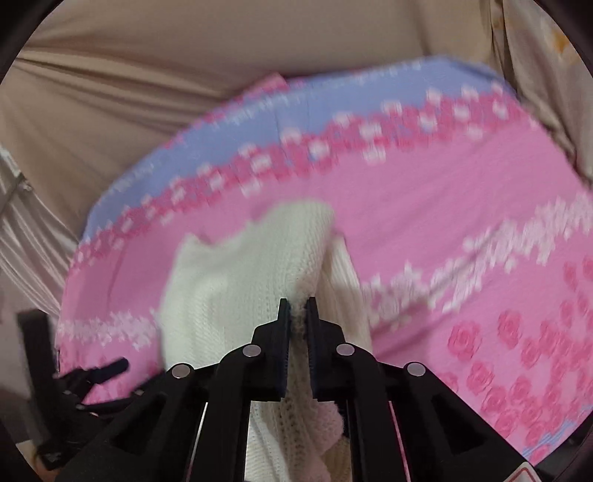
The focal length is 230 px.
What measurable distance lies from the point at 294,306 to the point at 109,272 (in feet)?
1.523

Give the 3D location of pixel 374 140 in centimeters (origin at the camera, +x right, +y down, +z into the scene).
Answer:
(11.7, -15.8, 30.6)

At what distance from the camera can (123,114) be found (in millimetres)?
455

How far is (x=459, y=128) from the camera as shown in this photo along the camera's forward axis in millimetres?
264

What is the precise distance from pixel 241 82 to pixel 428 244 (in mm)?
556

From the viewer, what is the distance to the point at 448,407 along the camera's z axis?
0.046 metres

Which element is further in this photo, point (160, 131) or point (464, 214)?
point (160, 131)

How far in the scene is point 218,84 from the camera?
1.510ft

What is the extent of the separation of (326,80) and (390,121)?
23.2 cm

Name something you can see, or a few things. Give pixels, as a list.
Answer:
- knit [237, 281]

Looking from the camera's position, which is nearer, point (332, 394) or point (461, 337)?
point (332, 394)

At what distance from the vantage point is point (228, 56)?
0.378 metres

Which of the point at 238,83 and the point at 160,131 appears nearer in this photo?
the point at 238,83

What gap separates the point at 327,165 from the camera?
309mm

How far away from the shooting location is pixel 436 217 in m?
0.217

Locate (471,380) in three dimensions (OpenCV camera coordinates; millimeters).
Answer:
(154, 118, 131)

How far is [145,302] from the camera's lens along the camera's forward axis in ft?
0.945

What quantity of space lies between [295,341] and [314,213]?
98 millimetres
